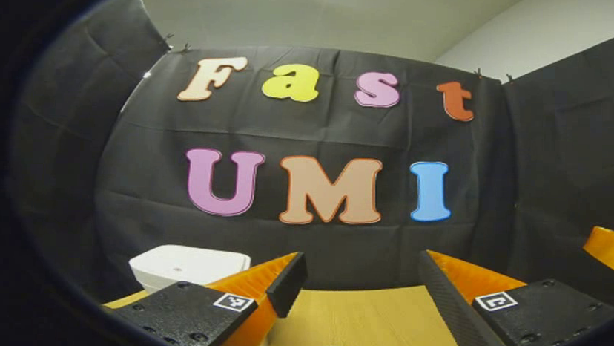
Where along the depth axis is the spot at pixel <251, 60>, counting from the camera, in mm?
Roughly 944 millimetres
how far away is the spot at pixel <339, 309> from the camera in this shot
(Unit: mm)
Roughly 630 millimetres
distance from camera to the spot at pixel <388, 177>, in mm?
Roughly 781 millimetres
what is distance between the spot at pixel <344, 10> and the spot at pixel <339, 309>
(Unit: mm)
Roughly 2395 millimetres
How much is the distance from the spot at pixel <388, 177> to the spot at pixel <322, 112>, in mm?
Roughly 375 millimetres
